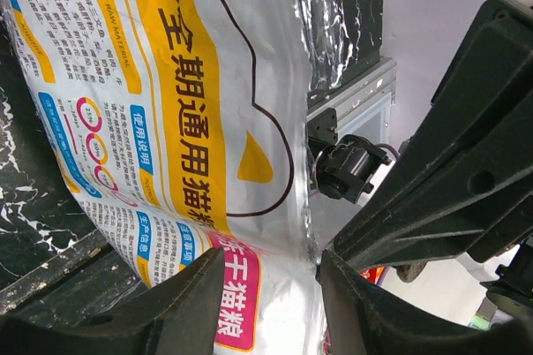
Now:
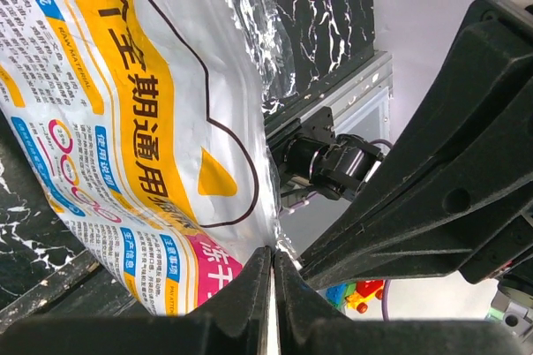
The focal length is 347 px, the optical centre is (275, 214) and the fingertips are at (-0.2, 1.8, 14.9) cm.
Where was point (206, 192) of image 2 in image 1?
[243, 177]
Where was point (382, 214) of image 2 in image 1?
[408, 199]
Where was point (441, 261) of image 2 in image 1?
[452, 244]
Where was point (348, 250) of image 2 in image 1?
[376, 236]
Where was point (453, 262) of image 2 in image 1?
[462, 244]
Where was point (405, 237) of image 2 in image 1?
[432, 219]
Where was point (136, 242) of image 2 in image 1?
[152, 227]
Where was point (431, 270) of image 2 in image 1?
[443, 253]
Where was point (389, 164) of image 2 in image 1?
[410, 153]
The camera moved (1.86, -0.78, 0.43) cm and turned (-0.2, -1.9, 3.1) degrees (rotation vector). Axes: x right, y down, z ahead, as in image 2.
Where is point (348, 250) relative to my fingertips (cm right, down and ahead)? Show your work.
In image 1: (376, 236)
Lens distortion: small
Corrected for the turn = (376, 236) rotated by (0.2, 1.9, -3.1) degrees = (390, 229)
Disparity in x = 390 − 348 = 42 px
Pixels from centre = 390 − 275 = 115 px
Depth = (focal length × move right − pixels from centre × move ahead) ÷ disparity = (347 × 1.86 − 115 × 0.43) ÷ 42 = (645.42 − 49.45) ÷ 42 = 595.97 ÷ 42 = 14.2 cm
Right of the camera = (x − centre x) × depth ÷ focal length = (348 − 275) × 14.2 ÷ 347 = 3.0 cm
Down from the camera = (y − centre y) × depth ÷ focal length = (250 − 214) × 14.2 ÷ 347 = 1.5 cm
From the fingertips = (right, down, depth) − fingertips = (3.0, 1.5, 14.2) − (-0.2, 1.8, 14.9) = (3.2, -0.3, -0.7) cm
Is that point where the fingertips would close? maybe
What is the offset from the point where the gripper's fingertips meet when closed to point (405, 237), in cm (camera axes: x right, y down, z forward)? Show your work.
In image 1: (432, 219)
Lens distortion: small
Corrected for the turn = (432, 219) rotated by (0.2, 1.9, -3.1) degrees = (446, 209)
Disparity in x = 446 − 405 = 41 px
Pixels from centre = 446 − 275 = 171 px
Depth = (focal length × move right − pixels from centre × move ahead) ÷ disparity = (347 × 1.86 − 171 × 0.43) ÷ 41 = (645.42 − 73.53) ÷ 41 = 571.89 ÷ 41 = 13.9 cm
Right of the camera = (x − centre x) × depth ÷ focal length = (405 − 275) × 13.9 ÷ 347 = 5.2 cm
Down from the camera = (y − centre y) × depth ÷ focal length = (237 − 214) × 13.9 ÷ 347 = 0.9 cm
From the fingertips = (right, down, depth) − fingertips = (5.2, 0.9, 13.9) − (-0.2, 1.8, 14.9) = (5.4, -0.9, -1.0) cm
Is that point where the fingertips would close? no
